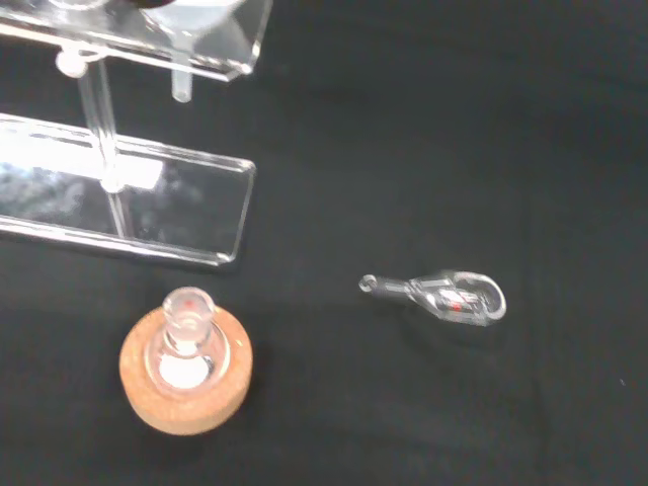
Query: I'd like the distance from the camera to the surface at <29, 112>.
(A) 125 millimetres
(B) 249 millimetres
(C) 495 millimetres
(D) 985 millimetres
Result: (C) 495 millimetres
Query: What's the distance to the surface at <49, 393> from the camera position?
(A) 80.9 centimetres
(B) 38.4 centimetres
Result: (B) 38.4 centimetres
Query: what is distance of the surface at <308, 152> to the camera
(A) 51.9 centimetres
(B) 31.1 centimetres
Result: (A) 51.9 centimetres
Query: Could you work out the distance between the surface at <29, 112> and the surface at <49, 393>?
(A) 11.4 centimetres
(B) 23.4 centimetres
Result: (B) 23.4 centimetres
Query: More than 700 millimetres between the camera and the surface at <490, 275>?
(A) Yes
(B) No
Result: (B) No
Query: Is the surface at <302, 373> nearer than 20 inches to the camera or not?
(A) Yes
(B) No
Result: (A) Yes
